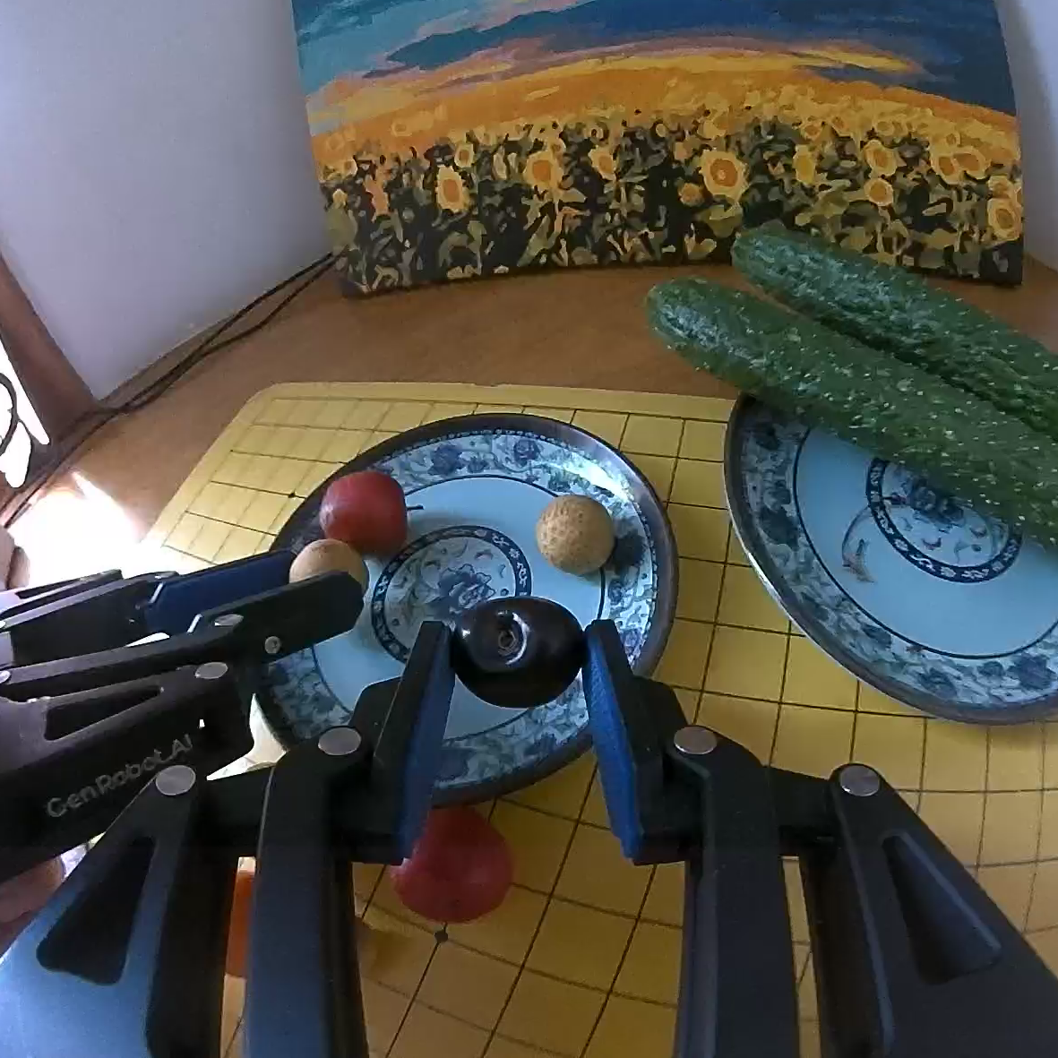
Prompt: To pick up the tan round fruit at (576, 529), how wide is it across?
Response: 2.4 cm.

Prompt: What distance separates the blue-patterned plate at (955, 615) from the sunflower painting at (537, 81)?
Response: 34.7 cm.

